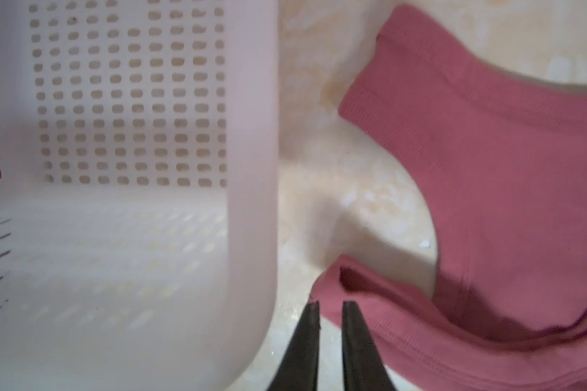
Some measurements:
<question>Suppose a fan blew on the pink cloth at (542, 172) from the side that faces away from the centre of the picture. Which way would it get pushed, left or right?
(1) right (2) left</question>
<answer>2</answer>
<question>If only the right half of the picture were kept, would the part of the pink cloth at (542, 172) be cropped out?
(1) yes (2) no</question>
<answer>2</answer>
<question>Suppose the white perforated plastic basket at (126, 116) gets bumped rightward in the photo. Does that move it toward the centre?
(1) yes (2) no</question>
<answer>1</answer>
<question>Which side should I shove the white perforated plastic basket at (126, 116) from, left or right, so it slides out of the frame across the closer side edge?
(1) right (2) left</question>
<answer>1</answer>
